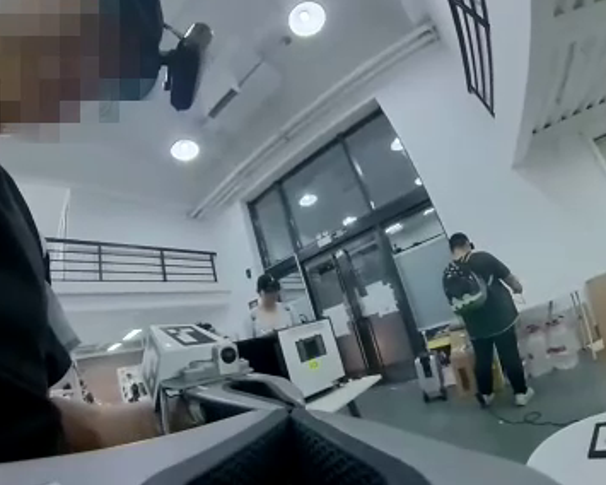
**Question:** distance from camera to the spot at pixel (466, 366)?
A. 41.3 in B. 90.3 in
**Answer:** B

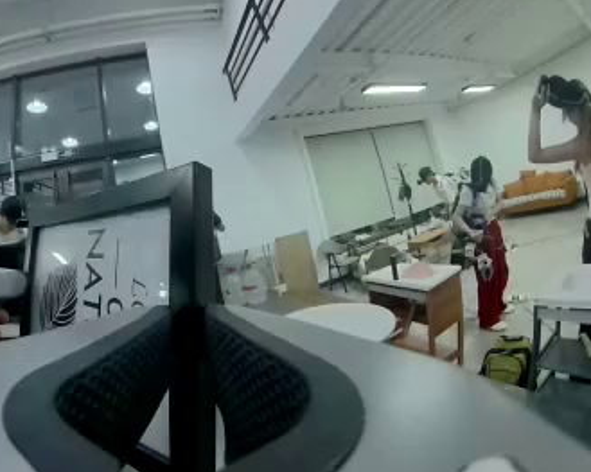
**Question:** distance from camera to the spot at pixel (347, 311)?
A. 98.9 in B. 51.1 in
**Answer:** B

